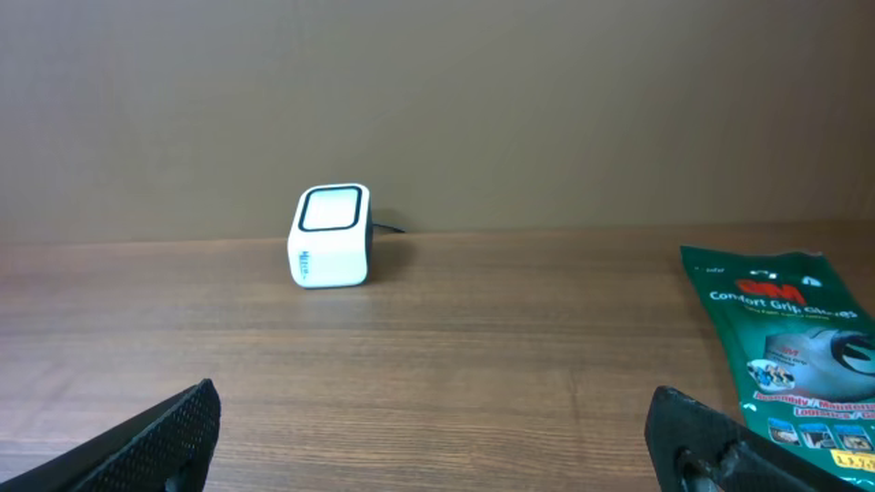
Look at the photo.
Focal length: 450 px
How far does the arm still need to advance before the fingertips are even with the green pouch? 25.9 centimetres.
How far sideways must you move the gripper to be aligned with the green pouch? 31.7 centimetres to the right.
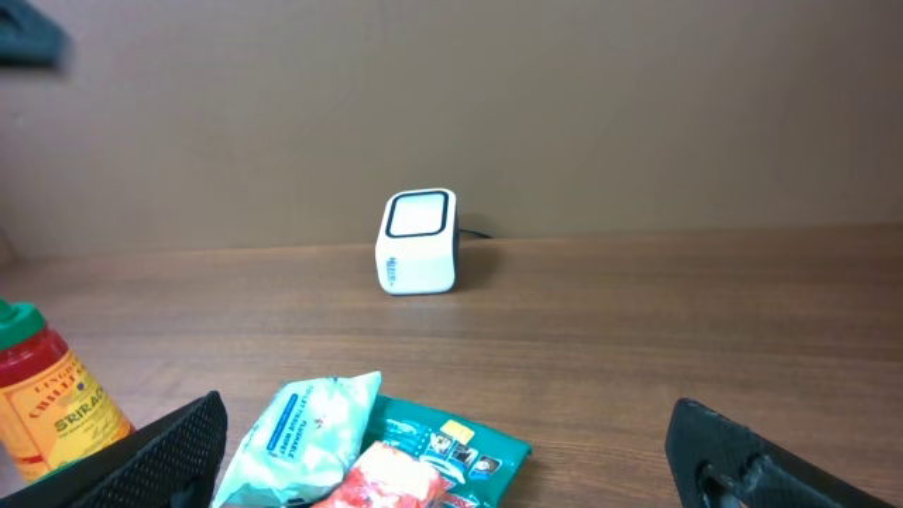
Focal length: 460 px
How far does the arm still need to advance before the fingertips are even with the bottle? 12.9 centimetres.
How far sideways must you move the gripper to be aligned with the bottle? 22.8 centimetres to the left.
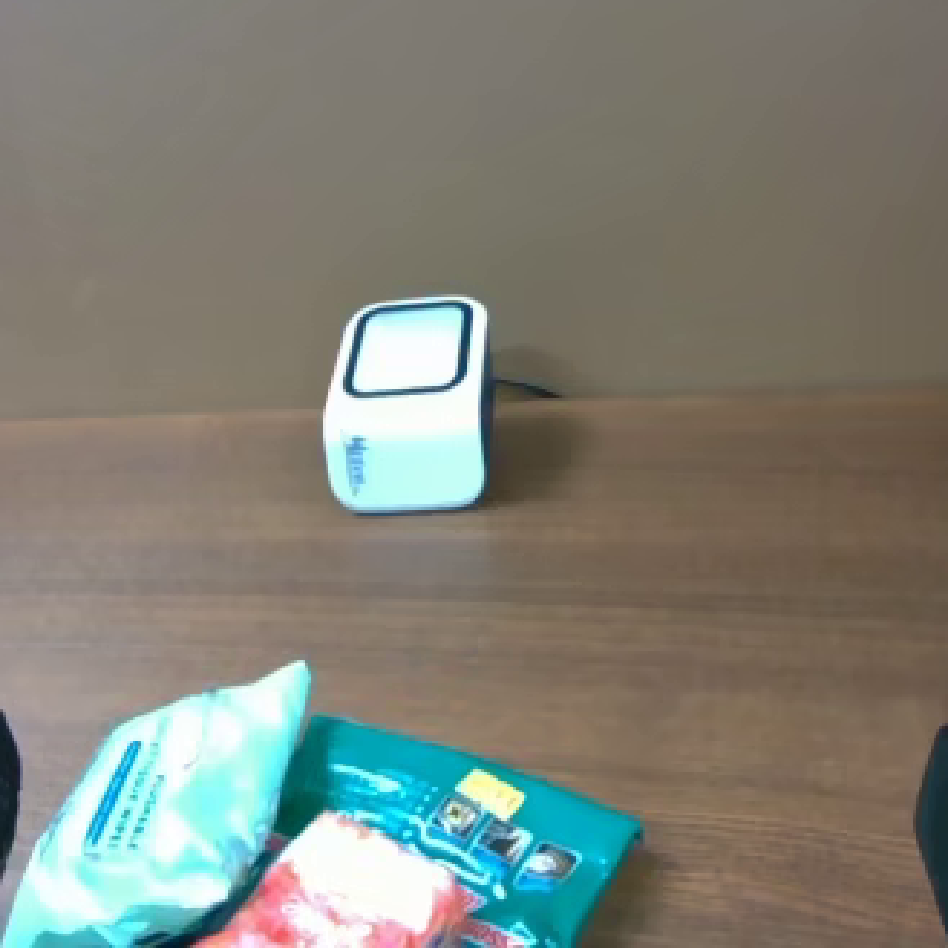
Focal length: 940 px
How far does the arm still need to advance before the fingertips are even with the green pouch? 13.9 centimetres.
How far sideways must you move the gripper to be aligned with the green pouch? 1.8 centimetres to the right.
